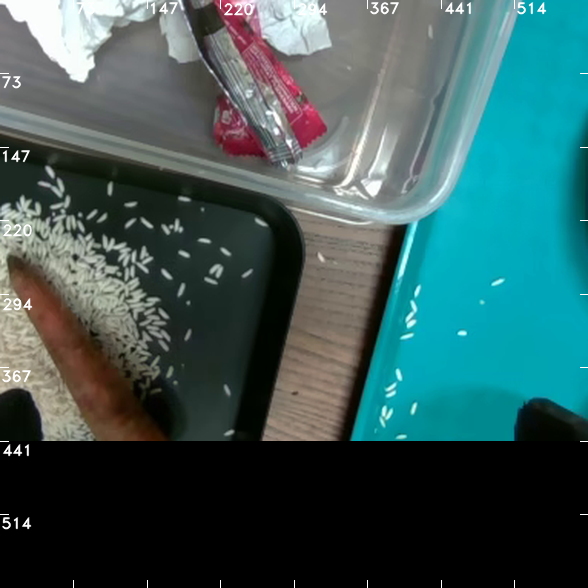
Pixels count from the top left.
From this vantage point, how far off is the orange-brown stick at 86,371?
Approximately 22 centimetres

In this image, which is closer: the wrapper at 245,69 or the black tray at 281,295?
The wrapper

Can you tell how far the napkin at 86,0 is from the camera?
Approximately 19 centimetres

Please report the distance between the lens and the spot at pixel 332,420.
Approximately 26 centimetres

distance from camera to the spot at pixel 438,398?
Approximately 26 centimetres

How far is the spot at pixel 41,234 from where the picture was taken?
Approximately 24 centimetres

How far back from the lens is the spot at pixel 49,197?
Approximately 24 centimetres

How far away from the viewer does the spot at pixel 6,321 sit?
Approximately 24 centimetres

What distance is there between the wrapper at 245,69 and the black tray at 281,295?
Approximately 11 centimetres

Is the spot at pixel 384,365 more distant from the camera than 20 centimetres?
Yes

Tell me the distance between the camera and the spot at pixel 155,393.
Approximately 25 centimetres

